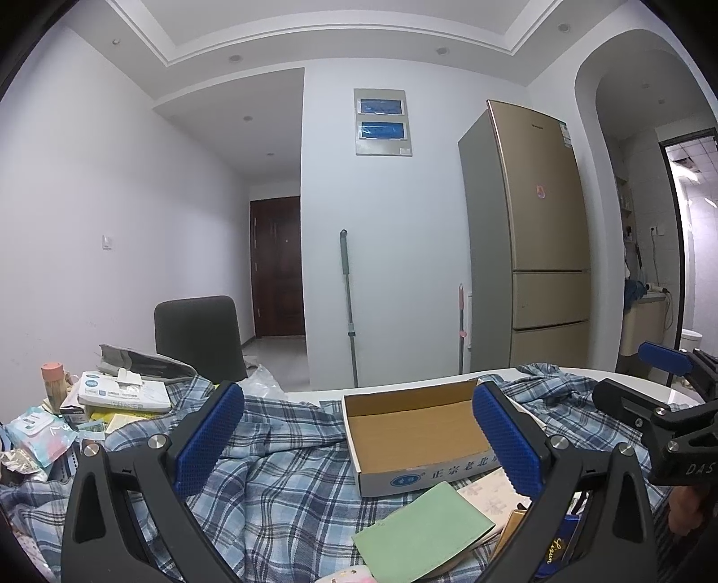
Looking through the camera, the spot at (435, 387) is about 1.4 ft away.
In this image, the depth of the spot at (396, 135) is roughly 4.6 ft.
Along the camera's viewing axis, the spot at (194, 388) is 1.4 ft out.
